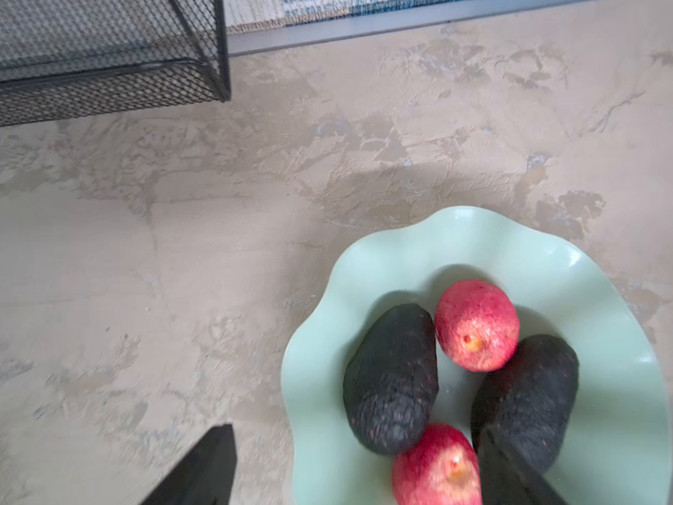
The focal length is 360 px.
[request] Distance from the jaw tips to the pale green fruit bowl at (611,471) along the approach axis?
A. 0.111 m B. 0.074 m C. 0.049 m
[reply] B
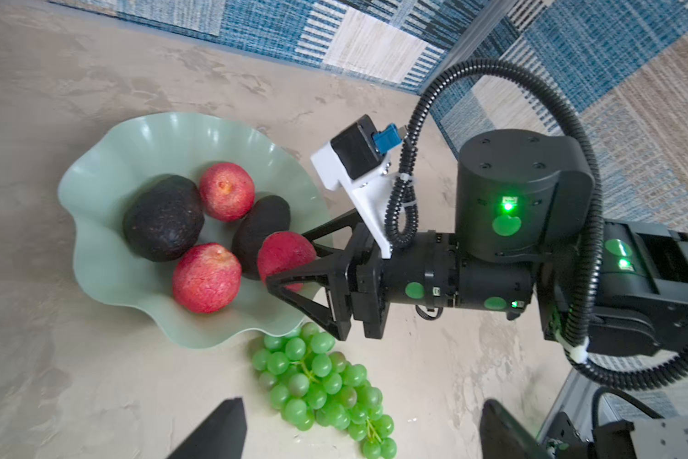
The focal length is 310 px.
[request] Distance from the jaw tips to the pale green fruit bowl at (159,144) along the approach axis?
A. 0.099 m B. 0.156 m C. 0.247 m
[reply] C
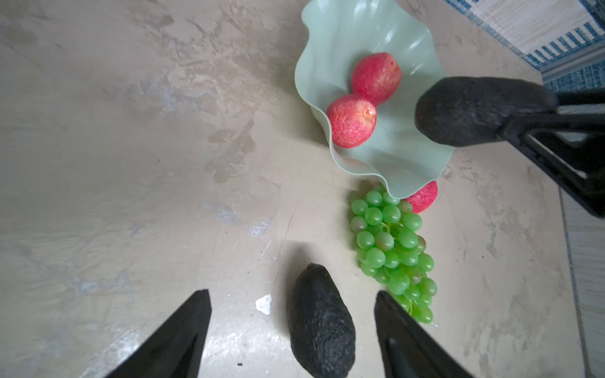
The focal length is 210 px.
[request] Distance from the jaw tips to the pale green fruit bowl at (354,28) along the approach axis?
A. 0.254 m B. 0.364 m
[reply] A
